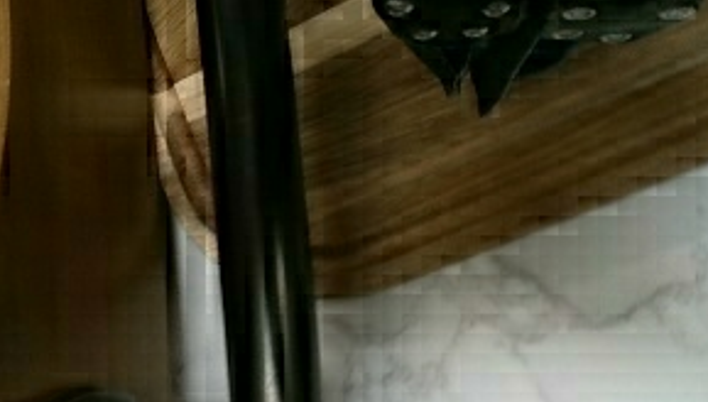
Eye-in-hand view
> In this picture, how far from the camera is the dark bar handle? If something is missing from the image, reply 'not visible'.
around 0.171 m
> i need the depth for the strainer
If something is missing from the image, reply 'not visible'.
not visible
